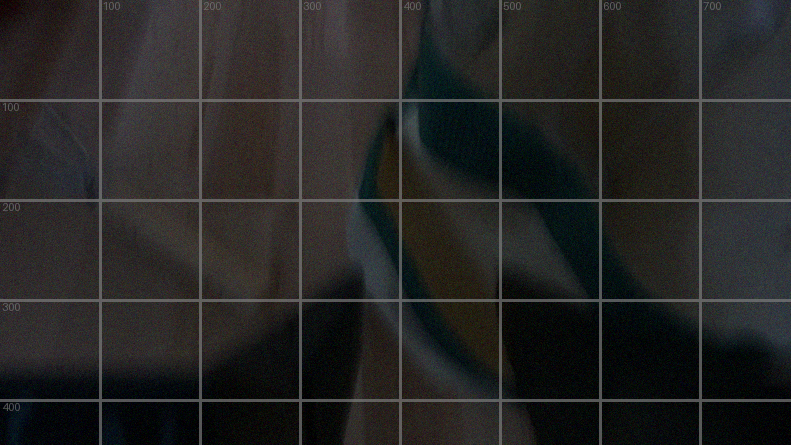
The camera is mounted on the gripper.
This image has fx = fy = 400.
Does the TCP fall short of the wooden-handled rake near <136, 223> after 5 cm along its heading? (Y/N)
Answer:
Y
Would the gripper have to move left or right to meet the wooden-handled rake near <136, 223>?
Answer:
left
